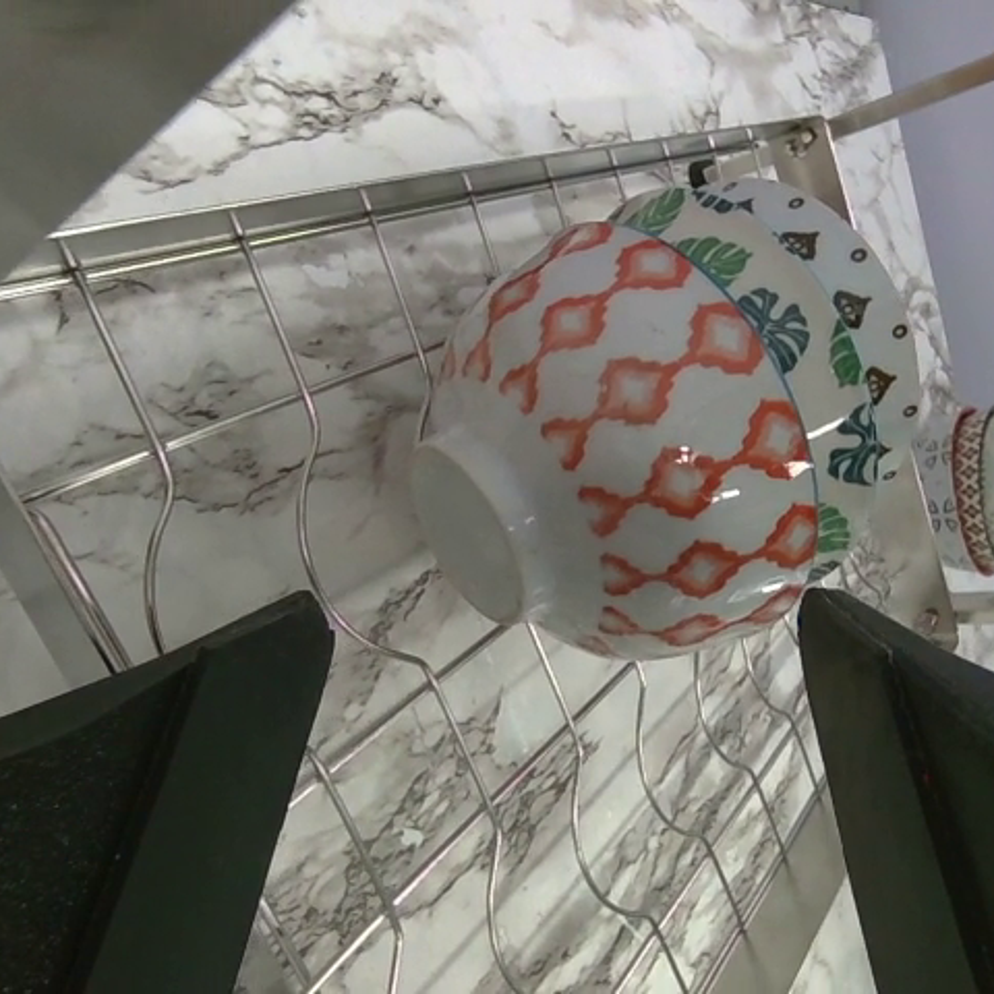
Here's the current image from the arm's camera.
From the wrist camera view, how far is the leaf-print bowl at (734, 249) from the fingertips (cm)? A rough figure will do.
9 centimetres.
